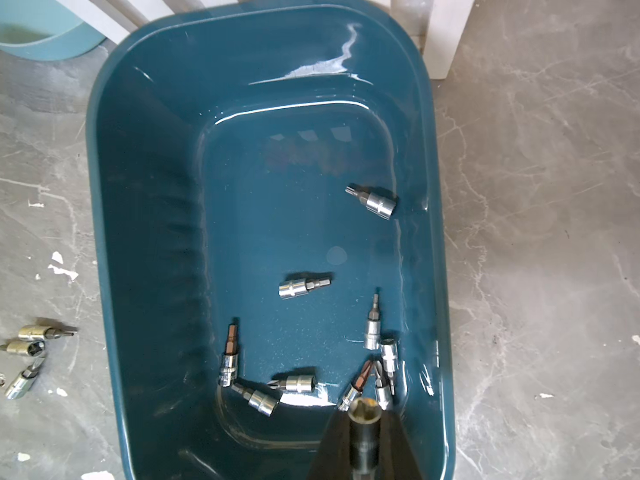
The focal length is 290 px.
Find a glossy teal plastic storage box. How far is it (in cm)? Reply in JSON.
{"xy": [256, 104], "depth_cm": 19.3}
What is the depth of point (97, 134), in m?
0.141
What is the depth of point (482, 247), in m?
0.196
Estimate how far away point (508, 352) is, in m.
0.198
